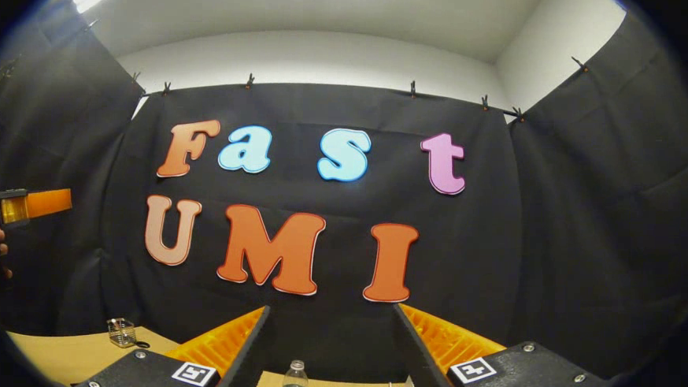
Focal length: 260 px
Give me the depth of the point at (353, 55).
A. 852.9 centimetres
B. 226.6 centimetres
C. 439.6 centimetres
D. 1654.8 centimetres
B.
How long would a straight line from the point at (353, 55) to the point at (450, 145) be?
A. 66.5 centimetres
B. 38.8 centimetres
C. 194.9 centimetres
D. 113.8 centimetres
C.
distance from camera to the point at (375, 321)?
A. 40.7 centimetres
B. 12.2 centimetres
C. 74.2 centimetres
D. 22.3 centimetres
C.
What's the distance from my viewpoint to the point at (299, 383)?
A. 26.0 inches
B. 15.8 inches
B.
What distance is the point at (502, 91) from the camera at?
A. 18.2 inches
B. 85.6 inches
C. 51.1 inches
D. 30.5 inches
B.
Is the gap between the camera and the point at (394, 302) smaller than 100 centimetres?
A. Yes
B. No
A.
